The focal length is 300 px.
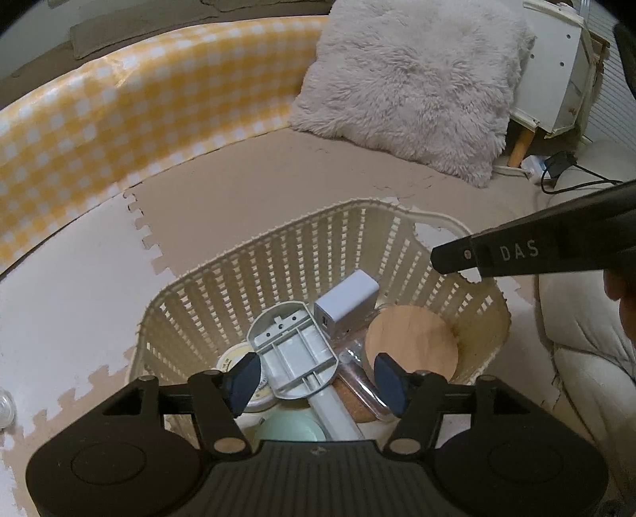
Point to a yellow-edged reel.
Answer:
(235,358)

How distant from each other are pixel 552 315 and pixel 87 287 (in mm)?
504

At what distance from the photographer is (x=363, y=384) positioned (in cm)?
20.4

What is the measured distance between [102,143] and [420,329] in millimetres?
447

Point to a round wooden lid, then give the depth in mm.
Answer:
(412, 346), 190 mm

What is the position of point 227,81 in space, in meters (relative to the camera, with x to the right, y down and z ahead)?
(-0.138, -0.322, 0.360)

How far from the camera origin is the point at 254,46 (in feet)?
1.087

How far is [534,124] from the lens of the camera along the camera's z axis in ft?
1.218

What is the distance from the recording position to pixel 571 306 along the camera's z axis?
0.204m

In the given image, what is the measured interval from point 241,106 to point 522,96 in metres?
0.514

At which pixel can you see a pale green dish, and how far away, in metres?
(290, 428), 0.188 metres

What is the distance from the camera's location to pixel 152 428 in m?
0.061

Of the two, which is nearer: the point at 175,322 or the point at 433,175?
the point at 175,322

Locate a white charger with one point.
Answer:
(346, 304)

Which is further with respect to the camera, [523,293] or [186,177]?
[186,177]

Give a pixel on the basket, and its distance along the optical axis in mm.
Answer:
(254, 275), 193 mm

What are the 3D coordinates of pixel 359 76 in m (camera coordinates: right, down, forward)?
(0.064, -0.326, 0.365)

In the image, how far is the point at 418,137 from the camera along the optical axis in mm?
386

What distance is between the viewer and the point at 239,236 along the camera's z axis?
31.6cm

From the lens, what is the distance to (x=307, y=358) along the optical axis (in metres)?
0.194

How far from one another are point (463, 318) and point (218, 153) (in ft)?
1.448

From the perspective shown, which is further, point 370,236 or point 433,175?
point 433,175
